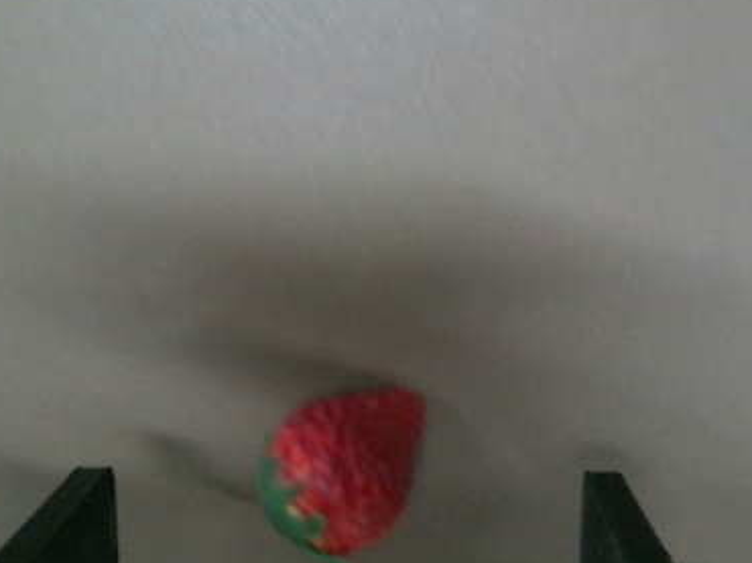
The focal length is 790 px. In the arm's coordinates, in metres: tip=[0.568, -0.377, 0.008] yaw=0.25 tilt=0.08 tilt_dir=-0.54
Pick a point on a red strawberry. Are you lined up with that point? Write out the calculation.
Red strawberry: at (338, 466)
Where the gripper would land: (351, 487)
Error right in the image ≈ -0.002 m
Error up in the image ≈ 0.009 m
Image right, in the arm's axes = (cos(yaw), sin(yaw)) = (cos(0.25), sin(0.25)) = (0.969, 0.247)
Image up, in the arm's axes = (-sin(yaw), cos(yaw)) = (-0.247, 0.969)
Move = error right · image right + error up · image up = -0.002 · (0.969, 0.247) + 0.009 · (-0.247, 0.969) = (-0.004, 0.008) m
Goal = tip + move = (0.568, -0.377) + (-0.004, 0.008) = (0.564, -0.369) m
Length of the move = √((-0.004)² + 0.008²) = 0.009 m
Lined up (within 0.02 m)? 0.009 < 0.02, so yes
